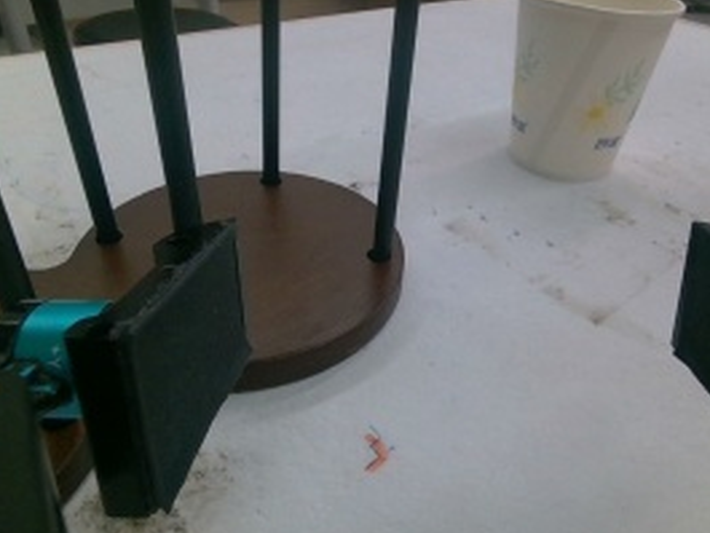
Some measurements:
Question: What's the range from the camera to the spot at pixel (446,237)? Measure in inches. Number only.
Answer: 9

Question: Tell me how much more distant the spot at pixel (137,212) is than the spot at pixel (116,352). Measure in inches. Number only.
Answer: 6

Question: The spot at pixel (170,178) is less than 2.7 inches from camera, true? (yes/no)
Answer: no

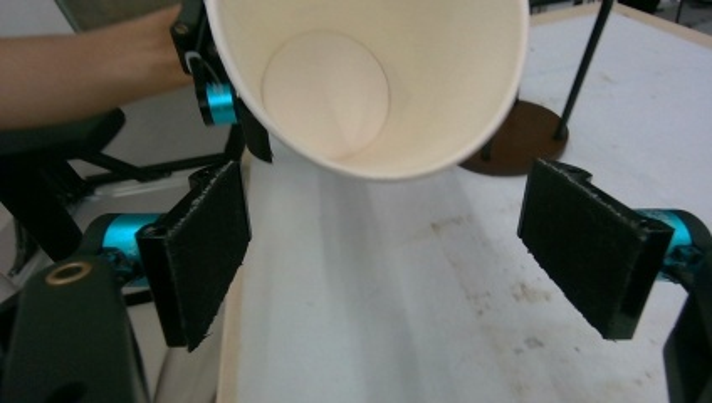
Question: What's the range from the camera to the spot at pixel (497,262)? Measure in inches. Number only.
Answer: 9

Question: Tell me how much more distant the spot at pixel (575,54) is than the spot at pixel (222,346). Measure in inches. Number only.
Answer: 8

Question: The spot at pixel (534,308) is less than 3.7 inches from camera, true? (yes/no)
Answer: no

